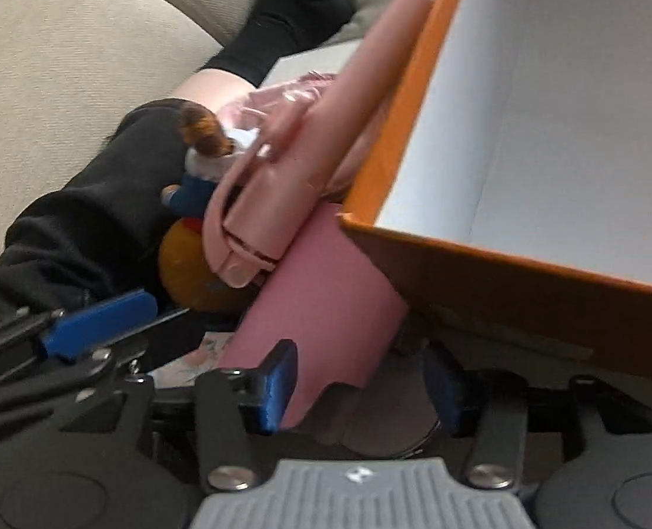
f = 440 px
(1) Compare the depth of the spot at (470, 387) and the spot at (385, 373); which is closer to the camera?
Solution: The spot at (470, 387).
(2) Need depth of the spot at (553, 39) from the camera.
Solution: Approximately 20.6 cm.
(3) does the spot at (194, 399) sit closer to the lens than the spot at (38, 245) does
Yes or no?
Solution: Yes.
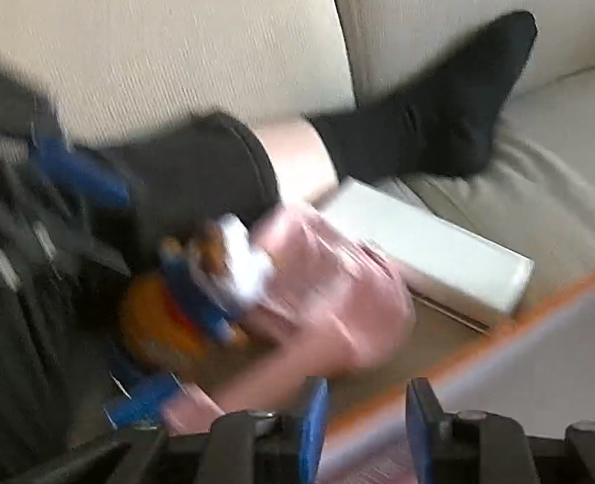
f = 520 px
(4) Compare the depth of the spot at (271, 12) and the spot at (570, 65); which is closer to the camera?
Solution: The spot at (271, 12).
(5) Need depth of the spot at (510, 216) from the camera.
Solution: Approximately 35.6 cm.
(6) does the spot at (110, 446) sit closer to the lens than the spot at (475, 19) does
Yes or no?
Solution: Yes.
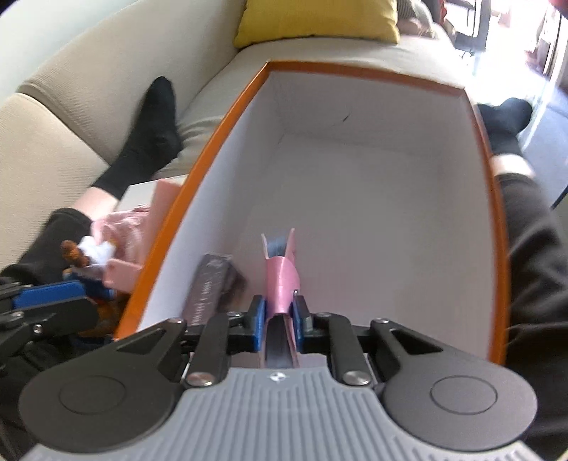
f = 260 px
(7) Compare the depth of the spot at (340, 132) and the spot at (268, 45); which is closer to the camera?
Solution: The spot at (340, 132).
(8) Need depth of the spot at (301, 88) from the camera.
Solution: Approximately 23.7 cm.
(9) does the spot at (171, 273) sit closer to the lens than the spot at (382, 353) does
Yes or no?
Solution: No.
